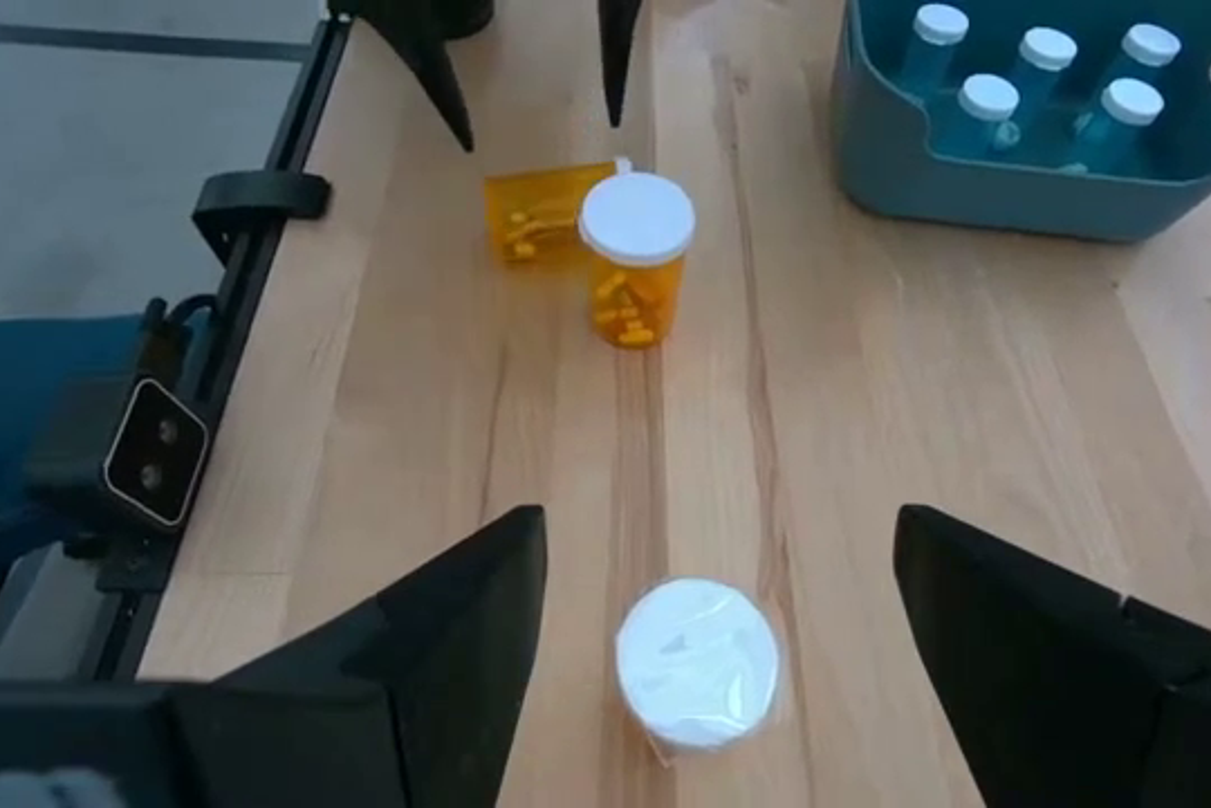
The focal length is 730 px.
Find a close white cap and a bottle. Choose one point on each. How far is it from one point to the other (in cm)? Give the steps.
Close white cap: pixel (698, 654), depth ≈ 19.9 cm
Bottle: pixel (927, 48), depth ≈ 37.6 cm
Offset across the image ≈ 28.8 cm
Depth offset = 37.6 − 19.9 = 17.7 cm
Distance = √(offset across the image² + depth offset²) = √(28.8² + 17.7²) = 33.8 cm
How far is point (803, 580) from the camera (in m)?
0.280
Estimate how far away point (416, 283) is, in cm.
34.1
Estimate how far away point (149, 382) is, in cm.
25.0
